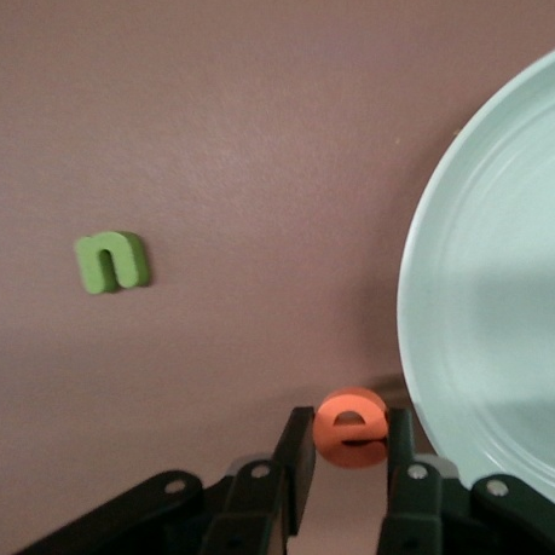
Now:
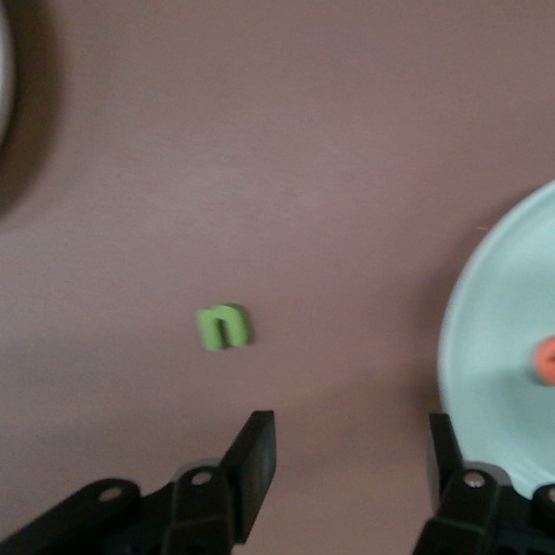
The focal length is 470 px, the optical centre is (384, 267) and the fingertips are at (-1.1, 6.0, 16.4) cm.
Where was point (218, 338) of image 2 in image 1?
[102, 276]
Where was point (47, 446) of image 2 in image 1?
out of view
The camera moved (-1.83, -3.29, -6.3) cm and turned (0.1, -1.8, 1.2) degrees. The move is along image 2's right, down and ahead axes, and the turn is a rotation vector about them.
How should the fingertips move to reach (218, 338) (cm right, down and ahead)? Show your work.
Match in image 1: (102, 276)
Lens distortion: small
With the camera's turn undone = (102, 276) rotated by (-0.1, 1.8, -1.2) degrees = (122, 282)
Disparity in x = 122 - 218 = -96 px
Pixels from centre = 122 - 384 = -262 px
Depth = (focal length · move right - pixels from centre · move ahead) / disparity = (470 · (-1.83) - (-262) · (-6.3)) / (-96) = (-860.1 - 1650.6) / (-96) = -2510.7 / (-96) = 26.2 cm
Right of the camera = (x - centre x) · depth / focal length = (218 - 384) · 26.2 / 470 = -9.3 cm
Down from the camera = (y - centre y) · depth / focal length = (338 - 267) · 26.2 / 470 = 4.0 cm
Offset = (right, down, depth) - fingertips = (-9.3, 4.0, 26.2) - (-1.1, 6.0, 16.4) = (-8.2, -2.0, 9.8) cm
Between the fingers? no
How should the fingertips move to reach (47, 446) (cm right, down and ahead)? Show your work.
Match in image 1: out of view, so can't triangulate
Estimated depth ≈ 27.8 cm
Right of the camera ≈ -20.2 cm
Down from the camera ≈ 10.7 cm
Offset = (right, down, depth) - fingertips = (-20.2, 10.7, 27.8) - (-1.1, 6.0, 16.4) = (-19.1, 4.7, 11.4) cm
Between the fingers? no
